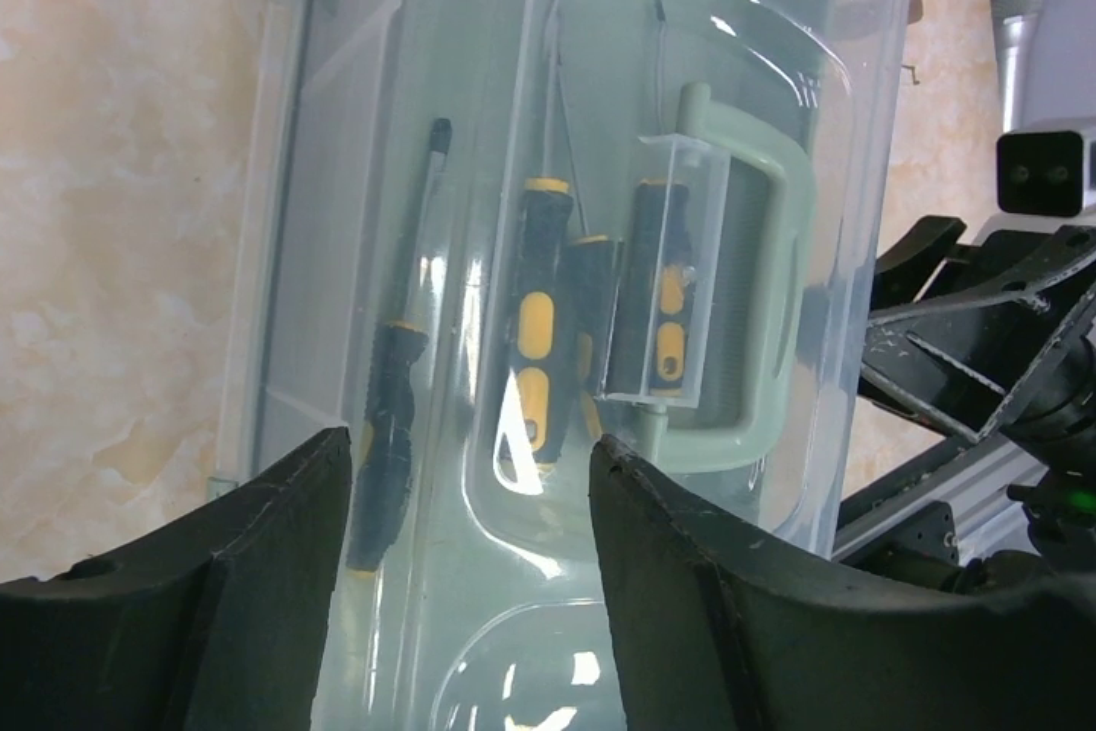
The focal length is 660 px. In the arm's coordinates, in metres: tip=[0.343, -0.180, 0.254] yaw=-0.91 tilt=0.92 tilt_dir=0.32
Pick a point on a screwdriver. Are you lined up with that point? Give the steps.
Screwdriver: pixel (393, 392)
Where the gripper would land if it went straight down: (386, 422)
Error right in the image ≈ 0.003 m
Error up in the image ≈ 0.009 m
Image right, in the arm's axes = (cos(yaw), sin(yaw)) = (cos(-0.91), sin(-0.91)) = (0.614, -0.790)
Image up, in the arm's axes = (-sin(yaw), cos(yaw)) = (0.790, 0.614)
Move = error right × image right + error up × image up = 0.003 × (0.614, -0.790) + 0.009 × (0.790, 0.614) = (0.009, 0.003) m
New position = tip + move = (0.343, -0.180) + (0.009, 0.003) = (0.352, -0.177) m
Distance to move = √(0.009² + 0.003²) = 0.009 m
Lined up (within 0.02 m)? 0.009 < 0.02, so yes
